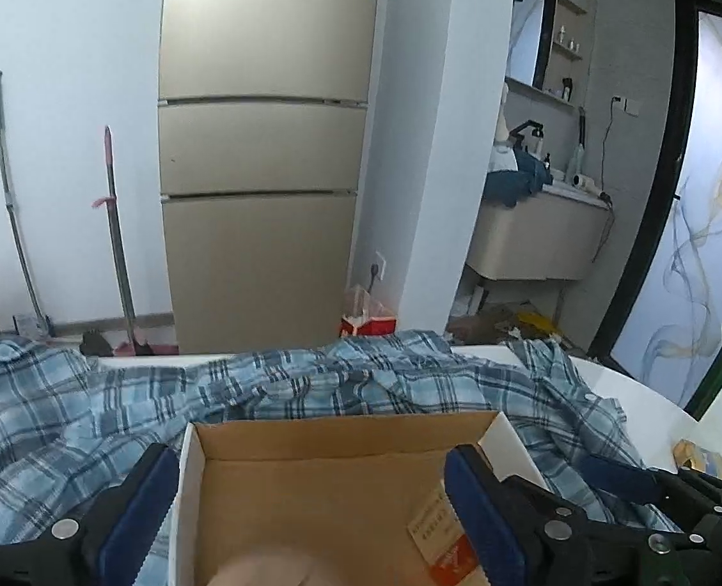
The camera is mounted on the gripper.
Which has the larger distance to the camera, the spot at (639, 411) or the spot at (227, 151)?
the spot at (227, 151)
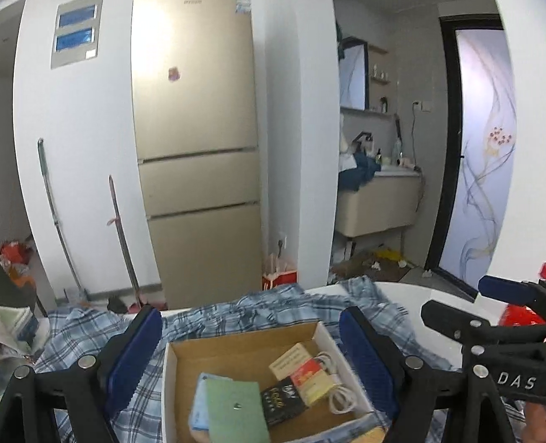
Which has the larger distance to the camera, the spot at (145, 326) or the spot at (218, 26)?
the spot at (218, 26)
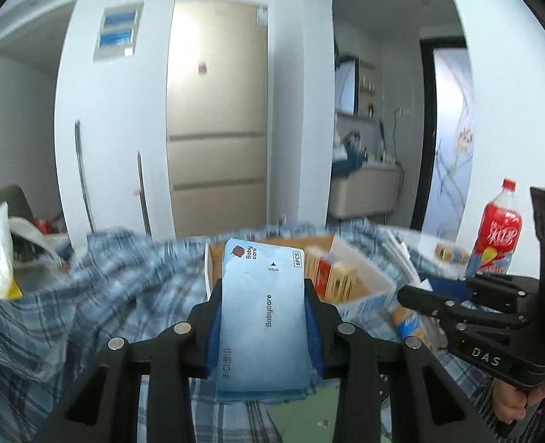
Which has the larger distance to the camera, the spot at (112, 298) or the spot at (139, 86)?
the spot at (139, 86)
